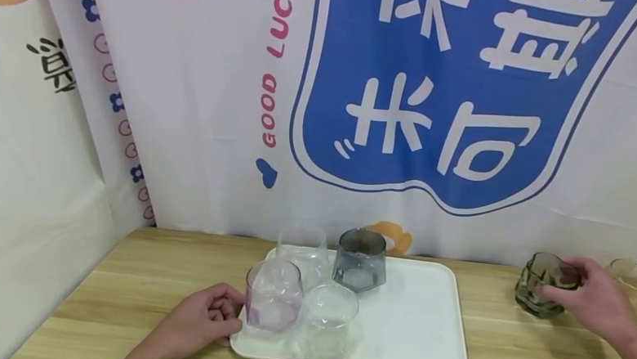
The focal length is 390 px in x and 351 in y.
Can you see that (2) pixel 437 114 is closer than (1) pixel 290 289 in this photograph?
Yes

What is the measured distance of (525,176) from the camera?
0.55 metres

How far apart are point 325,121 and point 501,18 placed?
0.808 ft

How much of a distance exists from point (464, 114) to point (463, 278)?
0.30m

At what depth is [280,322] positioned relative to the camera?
523 mm

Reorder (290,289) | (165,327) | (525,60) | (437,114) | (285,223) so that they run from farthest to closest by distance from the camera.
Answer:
(285,223) → (290,289) → (437,114) → (165,327) → (525,60)

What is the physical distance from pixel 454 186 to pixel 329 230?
218 mm

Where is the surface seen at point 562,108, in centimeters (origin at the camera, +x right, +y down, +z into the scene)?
(31.3, -10.2, 48.4)

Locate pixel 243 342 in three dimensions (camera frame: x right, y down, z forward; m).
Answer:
(-0.095, 0.233, 0.506)

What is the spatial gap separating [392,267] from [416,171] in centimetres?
17.7

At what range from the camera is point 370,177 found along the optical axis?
0.58 metres

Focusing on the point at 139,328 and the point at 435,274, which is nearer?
the point at 139,328

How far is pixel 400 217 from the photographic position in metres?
0.63

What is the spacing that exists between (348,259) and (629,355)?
35.1cm

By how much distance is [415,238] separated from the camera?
0.65 m

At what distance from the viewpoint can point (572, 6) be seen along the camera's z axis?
379mm

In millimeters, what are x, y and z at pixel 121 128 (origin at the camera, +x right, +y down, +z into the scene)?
(-296, -85, 630)

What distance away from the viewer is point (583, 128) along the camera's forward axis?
19.28 inches

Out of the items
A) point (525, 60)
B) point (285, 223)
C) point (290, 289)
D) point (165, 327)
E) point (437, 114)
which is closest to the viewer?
point (525, 60)

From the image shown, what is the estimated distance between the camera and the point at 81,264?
0.60m

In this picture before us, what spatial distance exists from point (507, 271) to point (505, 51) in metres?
0.40

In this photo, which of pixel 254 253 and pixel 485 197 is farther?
pixel 254 253

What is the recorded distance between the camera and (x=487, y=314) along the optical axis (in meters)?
0.55
